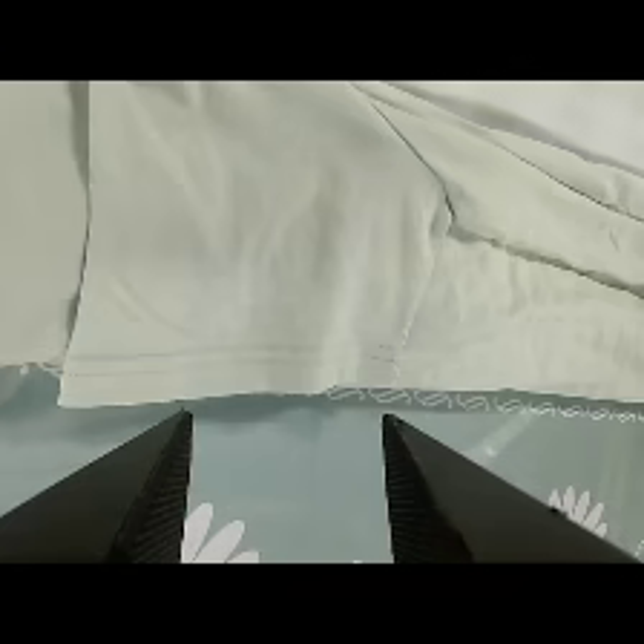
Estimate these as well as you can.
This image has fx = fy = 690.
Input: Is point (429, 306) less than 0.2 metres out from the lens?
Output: Nope.
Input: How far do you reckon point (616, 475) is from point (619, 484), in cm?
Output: About 0.9 centimetres.
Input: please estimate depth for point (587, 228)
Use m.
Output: Point (587, 228) sits about 0.470 metres away.
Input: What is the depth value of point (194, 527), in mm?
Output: Around 318 millimetres.
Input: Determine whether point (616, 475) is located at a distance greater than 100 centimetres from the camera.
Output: Nope.
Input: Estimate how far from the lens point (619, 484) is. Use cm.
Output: Roughly 51.5 centimetres from the viewpoint.
